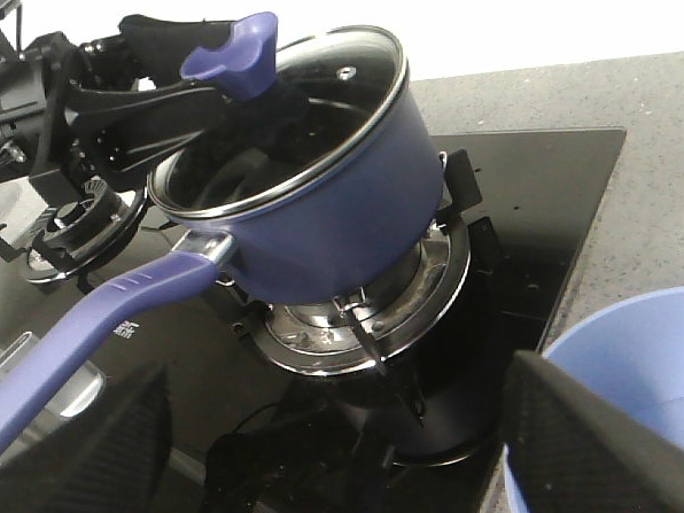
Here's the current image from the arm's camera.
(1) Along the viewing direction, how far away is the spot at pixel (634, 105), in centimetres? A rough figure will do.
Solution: Maybe 43 centimetres.
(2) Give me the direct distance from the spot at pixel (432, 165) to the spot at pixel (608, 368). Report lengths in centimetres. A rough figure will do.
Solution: Roughly 14 centimetres.
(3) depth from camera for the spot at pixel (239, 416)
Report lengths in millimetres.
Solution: Roughly 383 millimetres.
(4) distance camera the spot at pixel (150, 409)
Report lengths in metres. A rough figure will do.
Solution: I'd estimate 0.10 metres.
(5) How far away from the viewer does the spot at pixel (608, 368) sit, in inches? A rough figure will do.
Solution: Around 12 inches.
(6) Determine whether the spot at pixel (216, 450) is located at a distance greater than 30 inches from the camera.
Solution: No.
